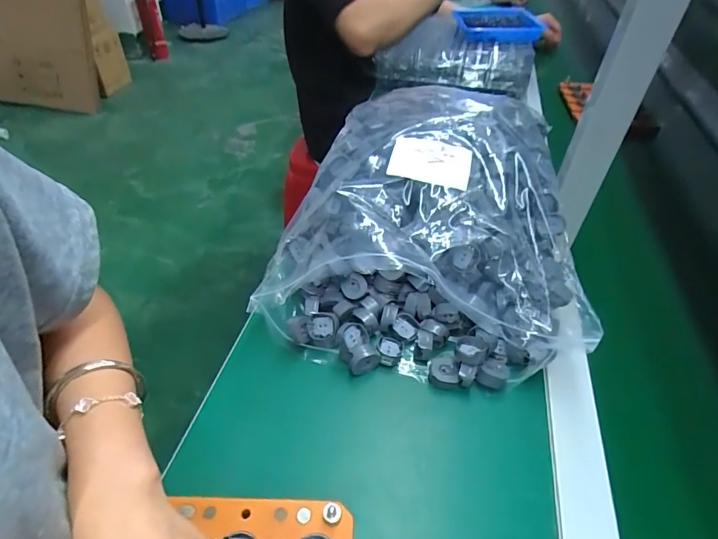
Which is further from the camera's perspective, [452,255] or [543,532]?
[452,255]

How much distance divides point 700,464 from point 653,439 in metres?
0.092

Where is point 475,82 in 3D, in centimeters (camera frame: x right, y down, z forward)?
(22.7, -36.2, 82.5)

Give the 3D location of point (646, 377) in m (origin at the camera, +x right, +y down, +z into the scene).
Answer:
(0.634, 0.238, 0.936)

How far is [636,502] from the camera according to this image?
98.6 centimetres

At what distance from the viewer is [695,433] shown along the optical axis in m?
0.917

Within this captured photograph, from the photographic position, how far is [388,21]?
29.51 inches

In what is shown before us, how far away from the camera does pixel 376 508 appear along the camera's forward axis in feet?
1.051

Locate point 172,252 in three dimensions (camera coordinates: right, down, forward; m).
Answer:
(-0.770, -0.072, 1.753)

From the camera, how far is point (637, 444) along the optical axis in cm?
96.9

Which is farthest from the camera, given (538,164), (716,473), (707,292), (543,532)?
(707,292)

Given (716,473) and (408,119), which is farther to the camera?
(716,473)

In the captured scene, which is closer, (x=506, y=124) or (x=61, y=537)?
(x=61, y=537)

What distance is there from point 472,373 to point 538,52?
3.567 ft

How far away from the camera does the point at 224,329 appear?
1.354 metres

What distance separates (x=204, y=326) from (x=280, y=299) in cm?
103.9

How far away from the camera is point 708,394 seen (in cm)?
90.9

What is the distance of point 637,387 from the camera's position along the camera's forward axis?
0.949m

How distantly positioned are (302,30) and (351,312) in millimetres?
813

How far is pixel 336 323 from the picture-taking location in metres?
0.402

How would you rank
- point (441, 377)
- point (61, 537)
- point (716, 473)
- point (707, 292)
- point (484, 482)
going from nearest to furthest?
point (61, 537), point (484, 482), point (441, 377), point (716, 473), point (707, 292)

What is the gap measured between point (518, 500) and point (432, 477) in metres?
0.065

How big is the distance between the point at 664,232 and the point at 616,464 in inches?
41.10
